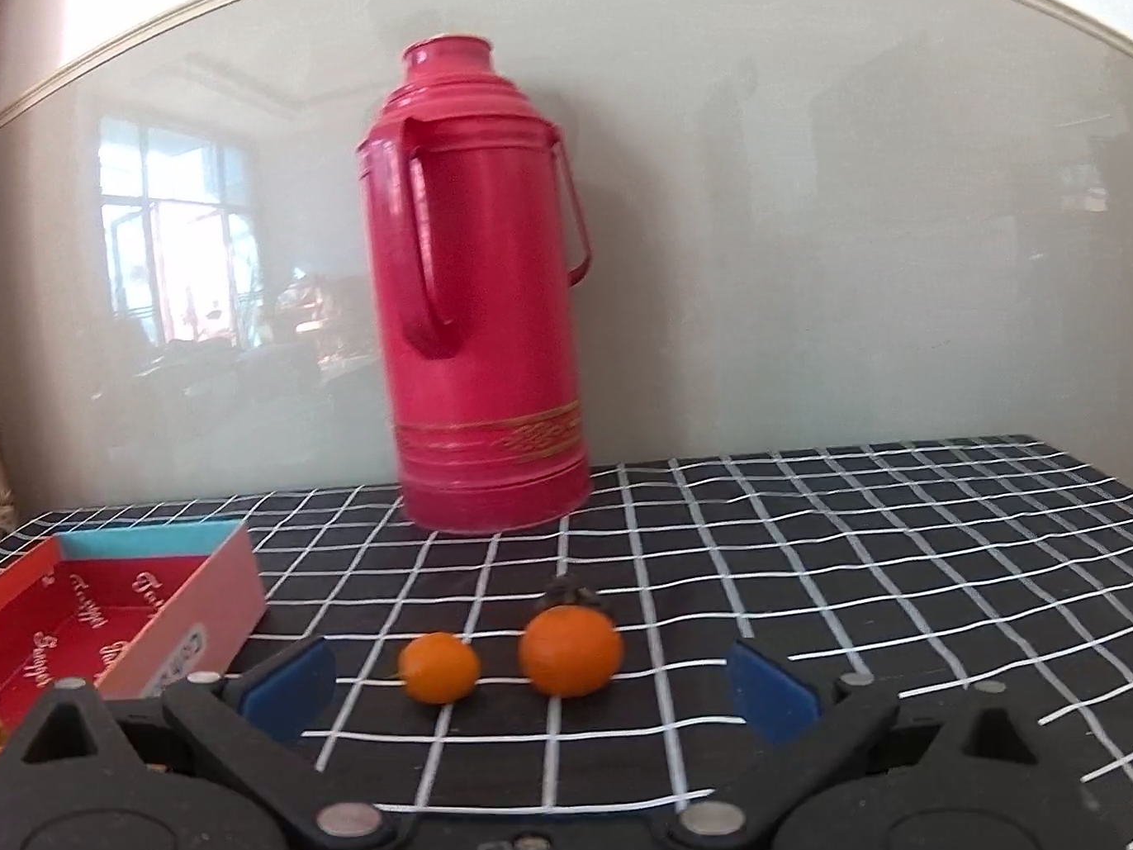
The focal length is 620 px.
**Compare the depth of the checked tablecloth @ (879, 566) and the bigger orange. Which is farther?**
the checked tablecloth

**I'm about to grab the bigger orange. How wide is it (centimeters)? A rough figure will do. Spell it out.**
four centimetres

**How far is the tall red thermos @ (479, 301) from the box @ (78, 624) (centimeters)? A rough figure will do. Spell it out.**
thirty-four centimetres

